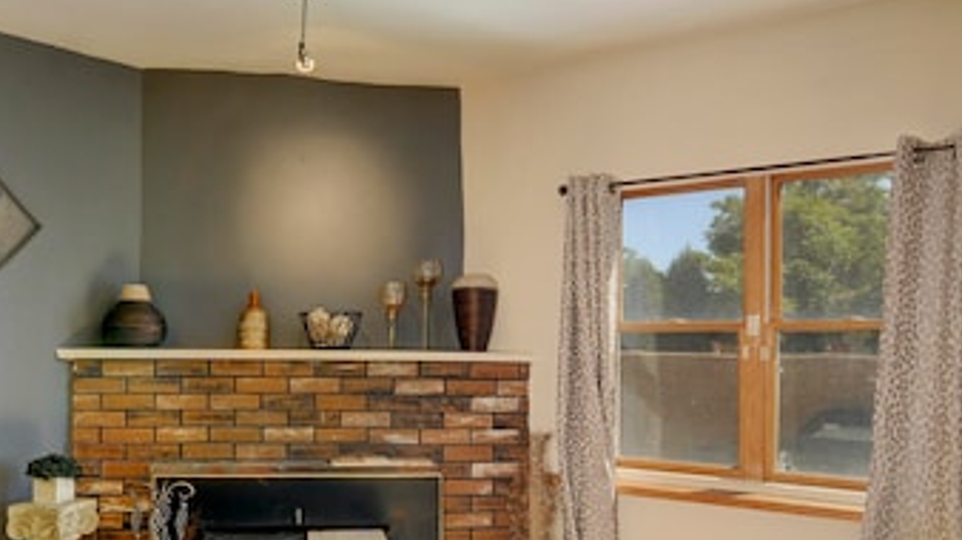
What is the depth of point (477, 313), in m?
3.94
